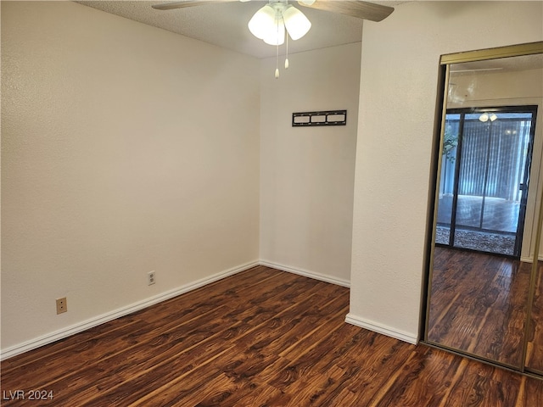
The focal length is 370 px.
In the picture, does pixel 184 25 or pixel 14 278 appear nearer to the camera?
pixel 14 278

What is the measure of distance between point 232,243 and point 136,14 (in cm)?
241

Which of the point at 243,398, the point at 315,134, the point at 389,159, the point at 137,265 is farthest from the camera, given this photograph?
the point at 315,134

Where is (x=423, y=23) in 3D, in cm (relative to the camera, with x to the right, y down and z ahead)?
(104, -123, 250)

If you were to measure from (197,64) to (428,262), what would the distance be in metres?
2.71

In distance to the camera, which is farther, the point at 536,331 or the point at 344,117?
the point at 344,117

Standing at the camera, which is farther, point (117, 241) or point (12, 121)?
point (117, 241)

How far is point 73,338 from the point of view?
9.06 feet

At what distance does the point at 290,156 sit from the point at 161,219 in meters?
1.60

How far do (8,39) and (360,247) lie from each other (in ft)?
9.33

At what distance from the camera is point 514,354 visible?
246cm

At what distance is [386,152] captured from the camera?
9.03ft

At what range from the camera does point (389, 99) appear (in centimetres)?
270

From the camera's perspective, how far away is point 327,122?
12.5 ft

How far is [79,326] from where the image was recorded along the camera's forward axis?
2852 millimetres

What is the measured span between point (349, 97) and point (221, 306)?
237 cm

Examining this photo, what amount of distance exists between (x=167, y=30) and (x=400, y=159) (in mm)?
2265

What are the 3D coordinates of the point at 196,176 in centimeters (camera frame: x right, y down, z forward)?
(-75, -27, 366)

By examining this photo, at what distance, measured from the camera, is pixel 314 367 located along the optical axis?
2465 mm

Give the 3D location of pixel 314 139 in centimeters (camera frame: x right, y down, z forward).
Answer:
(46, -69, 393)

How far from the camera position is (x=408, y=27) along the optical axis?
2566 mm

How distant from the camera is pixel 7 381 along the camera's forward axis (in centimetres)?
225

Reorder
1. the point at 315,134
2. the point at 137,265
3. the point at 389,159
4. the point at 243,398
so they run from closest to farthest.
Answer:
the point at 243,398 < the point at 389,159 < the point at 137,265 < the point at 315,134
